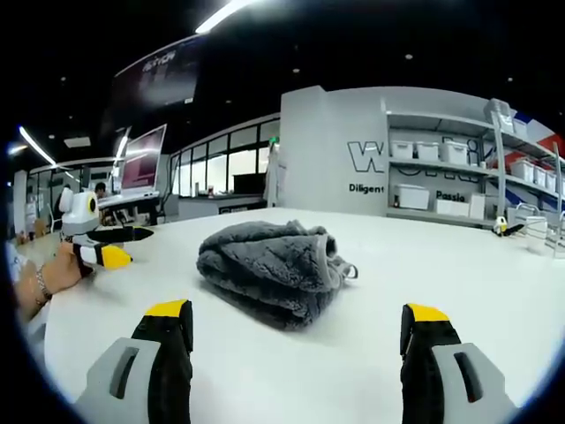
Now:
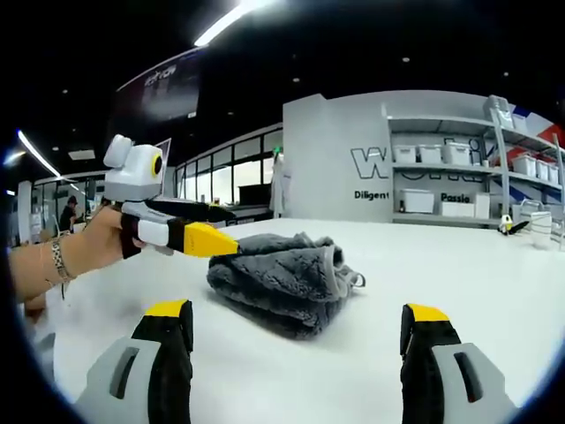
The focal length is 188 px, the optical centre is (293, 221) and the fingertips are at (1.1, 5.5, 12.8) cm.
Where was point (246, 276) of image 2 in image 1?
[236, 264]
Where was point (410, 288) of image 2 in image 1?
[403, 282]
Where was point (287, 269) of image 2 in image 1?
[277, 257]
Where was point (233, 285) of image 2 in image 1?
[222, 273]
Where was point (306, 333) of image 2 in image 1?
[296, 324]
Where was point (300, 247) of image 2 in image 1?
[292, 235]
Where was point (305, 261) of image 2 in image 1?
[296, 248]
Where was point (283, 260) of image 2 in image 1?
[274, 247]
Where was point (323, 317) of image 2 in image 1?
[314, 308]
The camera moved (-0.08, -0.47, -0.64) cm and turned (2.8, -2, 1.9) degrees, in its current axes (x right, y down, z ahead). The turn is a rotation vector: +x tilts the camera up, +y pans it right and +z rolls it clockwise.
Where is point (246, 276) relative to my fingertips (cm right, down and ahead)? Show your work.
Same point in image 1: (236, 264)
Lens distortion: small
Without the rotation = (236, 264) rotated by (-2.8, 2, -1.9) degrees = (244, 275)
Shift in x = 244 − 246 = -2 px, too small to triangulate
Depth ≈ 21.2 cm
Right of the camera ≈ -5.6 cm
Down from the camera ≈ 6.7 cm
Offset = (right, down, depth) − fingertips = (-5.6, 6.7, 21.2) − (1.1, 5.5, 12.8) = (-6.7, 1.2, 8.4) cm
Between the fingers? no
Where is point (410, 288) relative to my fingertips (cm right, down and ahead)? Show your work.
Same point in image 1: (403, 282)
Lens distortion: too large to triangulate
Depth ≈ 24.3 cm
Right of the camera ≈ 18.5 cm
Down from the camera ≈ 10.7 cm
Offset = (right, down, depth) − fingertips = (18.5, 10.7, 24.3) − (1.1, 5.5, 12.8) = (17.4, 5.2, 11.5) cm
Between the fingers? no
